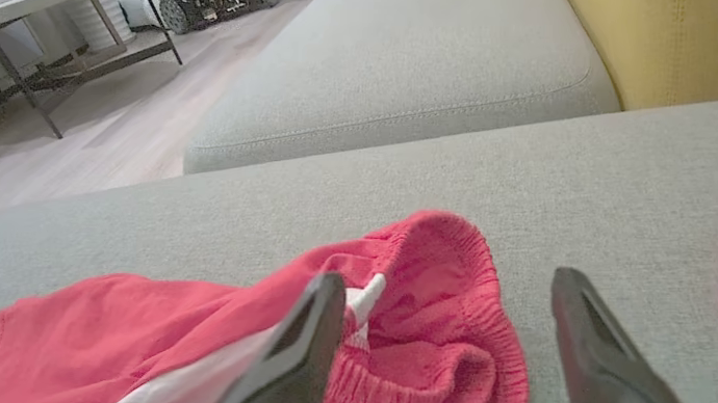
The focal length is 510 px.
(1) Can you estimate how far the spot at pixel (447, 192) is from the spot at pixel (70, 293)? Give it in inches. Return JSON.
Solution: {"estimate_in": 8.8}
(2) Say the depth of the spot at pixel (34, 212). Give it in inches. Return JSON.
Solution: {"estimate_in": 21.7}
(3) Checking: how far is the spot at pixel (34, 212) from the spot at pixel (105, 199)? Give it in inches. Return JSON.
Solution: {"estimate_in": 3.3}
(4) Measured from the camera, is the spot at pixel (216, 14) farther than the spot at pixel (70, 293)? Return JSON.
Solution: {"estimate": true}
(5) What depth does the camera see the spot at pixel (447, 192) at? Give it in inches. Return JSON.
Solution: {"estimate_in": 13.4}
